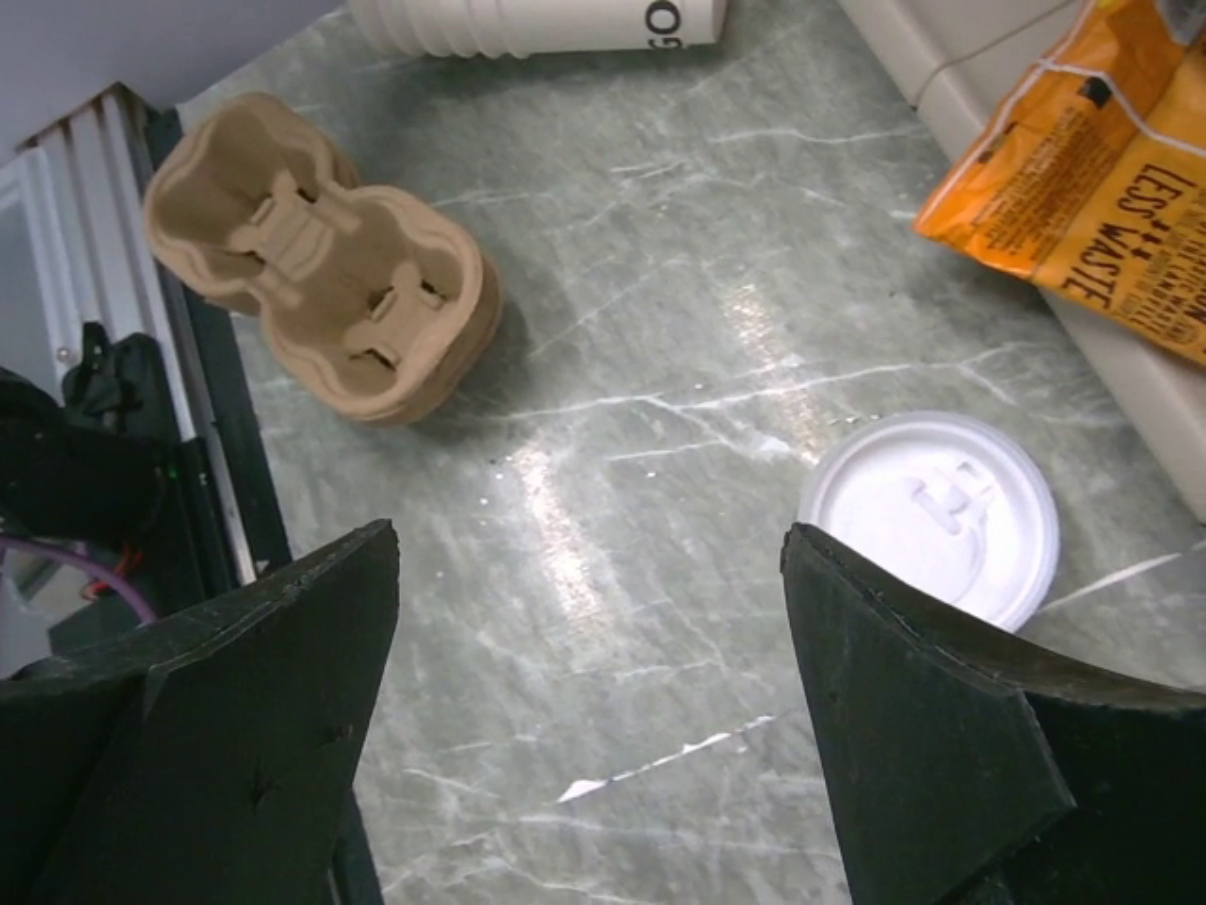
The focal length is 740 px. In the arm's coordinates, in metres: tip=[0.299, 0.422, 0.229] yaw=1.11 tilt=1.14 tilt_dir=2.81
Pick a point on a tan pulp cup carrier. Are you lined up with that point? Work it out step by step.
Tan pulp cup carrier: at (374, 296)
Spot straight below the gripper: (727, 593)
Error right in the image ≈ -0.178 m
Error up in the image ≈ 0.154 m
Image right, in the arm's axes = (cos(yaw), sin(yaw)) = (cos(1.11), sin(1.11)) = (0.445, 0.896)
Image up, in the arm's axes = (-sin(yaw), cos(yaw)) = (-0.896, 0.445)
Move = error right × image right + error up × image up = -0.178 × (0.445, 0.896) + 0.154 × (-0.896, 0.445) = (-0.217, -0.091) m
New position = tip + move = (0.299, 0.422) + (-0.217, -0.091) = (0.082, 0.331) m
Distance to move = √((-0.217)² + (-0.091)²) = 0.235 m
Lined up (within 0.02 m)? 0.235 ≥ 0.02, so no
